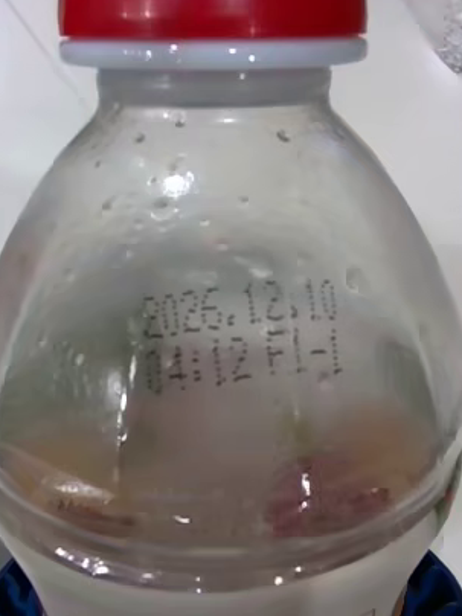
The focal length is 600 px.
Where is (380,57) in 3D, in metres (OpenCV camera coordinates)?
(0.149, -0.250, 0.615)

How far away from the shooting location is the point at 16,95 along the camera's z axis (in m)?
0.606

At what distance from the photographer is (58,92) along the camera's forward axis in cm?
60.7

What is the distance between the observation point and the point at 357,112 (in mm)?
589

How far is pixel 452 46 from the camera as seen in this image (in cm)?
60.6

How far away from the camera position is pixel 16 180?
1.855ft

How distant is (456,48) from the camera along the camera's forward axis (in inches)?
23.79

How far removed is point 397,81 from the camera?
1.972ft

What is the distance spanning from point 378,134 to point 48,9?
37.8cm

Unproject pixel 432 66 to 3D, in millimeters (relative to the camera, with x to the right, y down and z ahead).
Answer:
(198, -237, 606)

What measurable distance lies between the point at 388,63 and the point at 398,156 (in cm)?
11.3

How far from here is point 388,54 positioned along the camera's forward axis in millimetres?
616

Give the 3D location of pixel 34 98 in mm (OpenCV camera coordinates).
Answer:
(-196, -209, 605)

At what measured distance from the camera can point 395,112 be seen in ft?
1.924
